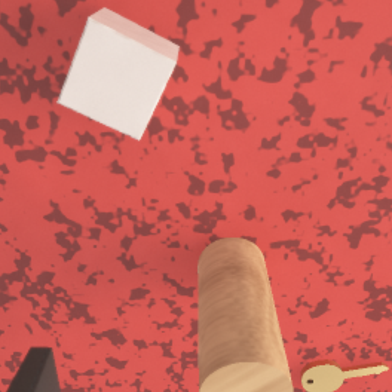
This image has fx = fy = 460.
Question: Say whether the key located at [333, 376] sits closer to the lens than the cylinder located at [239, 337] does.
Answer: no

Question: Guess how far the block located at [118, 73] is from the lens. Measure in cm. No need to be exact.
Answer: around 15 centimeters

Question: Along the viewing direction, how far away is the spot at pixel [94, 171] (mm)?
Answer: around 204 millimeters

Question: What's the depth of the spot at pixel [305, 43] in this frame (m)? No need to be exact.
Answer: around 0.18 meters

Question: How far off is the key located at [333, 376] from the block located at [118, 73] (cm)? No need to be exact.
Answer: around 20 centimeters

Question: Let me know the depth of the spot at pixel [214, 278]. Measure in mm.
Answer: around 197 millimeters

